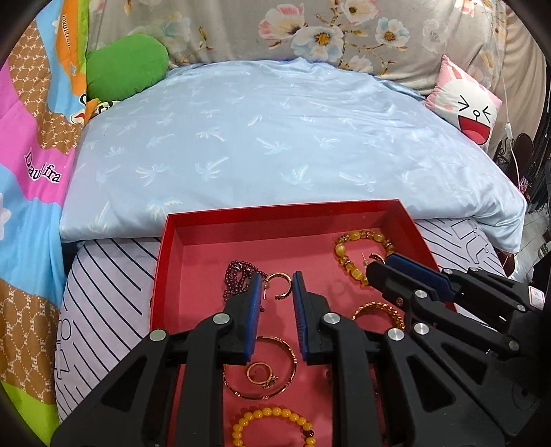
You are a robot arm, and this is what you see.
From this vantage point, how far off is point 227,399 in centimeters? 12.1
Looking from the camera, how much further away is point 259,128 than point 106,182 in centimeters? 9.9
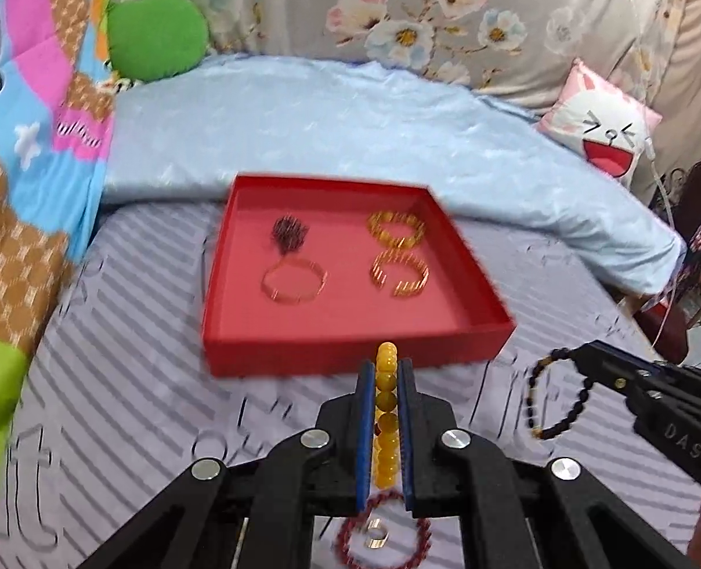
From this vantage point, how far off is point 470,84 in centimeters? 106.9
Looking from the camera, how much further away is point 390,496 than point 490,451 in centimeters? 13.9
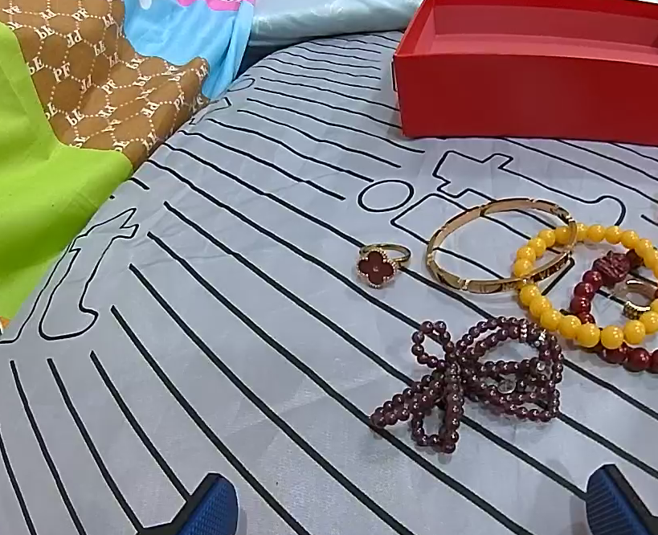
From this vantage point, how far off is point 505,129 in centimeters? 24.9
Looking from the camera, how much further away is point 87,97 than point 87,304 in centimeters? 14.3
